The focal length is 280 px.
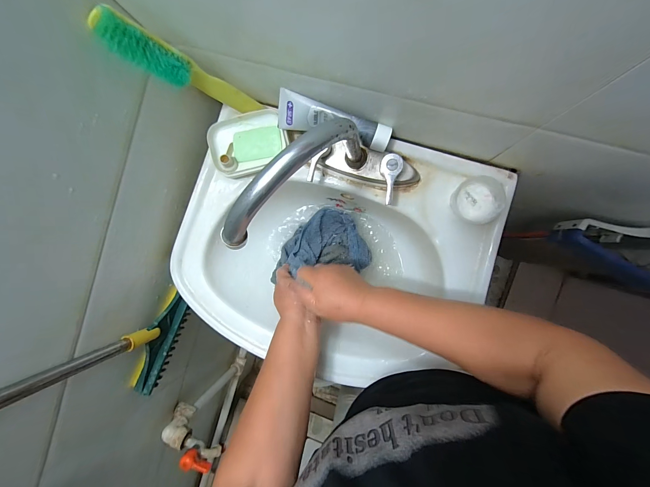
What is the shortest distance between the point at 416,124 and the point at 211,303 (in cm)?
43.4

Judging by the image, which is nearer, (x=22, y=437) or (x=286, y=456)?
(x=286, y=456)

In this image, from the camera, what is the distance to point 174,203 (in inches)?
17.55

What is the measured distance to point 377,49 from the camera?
402 millimetres

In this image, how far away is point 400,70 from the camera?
15.93 inches

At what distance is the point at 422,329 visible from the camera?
31.6cm

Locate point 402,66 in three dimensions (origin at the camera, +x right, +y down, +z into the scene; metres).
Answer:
(0.112, -0.255, 0.399)

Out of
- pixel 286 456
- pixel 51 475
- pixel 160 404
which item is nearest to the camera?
pixel 286 456

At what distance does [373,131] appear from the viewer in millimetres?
356

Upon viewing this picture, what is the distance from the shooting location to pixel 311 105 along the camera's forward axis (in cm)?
35.2

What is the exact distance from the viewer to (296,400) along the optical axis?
322 mm

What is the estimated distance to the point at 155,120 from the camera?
36.3 cm

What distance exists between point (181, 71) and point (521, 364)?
1.490ft

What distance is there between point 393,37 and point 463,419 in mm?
457

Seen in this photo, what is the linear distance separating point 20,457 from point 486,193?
2.234 ft

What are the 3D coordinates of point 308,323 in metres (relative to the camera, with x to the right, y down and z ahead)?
(-0.022, 0.110, 0.378)

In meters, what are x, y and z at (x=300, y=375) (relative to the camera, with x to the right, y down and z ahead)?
(-0.030, 0.162, 0.339)

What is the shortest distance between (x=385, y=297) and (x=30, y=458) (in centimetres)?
48.9

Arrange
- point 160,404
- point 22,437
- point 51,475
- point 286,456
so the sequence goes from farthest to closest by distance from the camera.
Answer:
point 160,404 > point 51,475 > point 22,437 > point 286,456

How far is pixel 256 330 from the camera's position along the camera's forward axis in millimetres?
464

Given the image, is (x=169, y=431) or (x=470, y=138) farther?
(x=169, y=431)

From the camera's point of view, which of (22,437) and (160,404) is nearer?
(22,437)

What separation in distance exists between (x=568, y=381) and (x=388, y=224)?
326mm
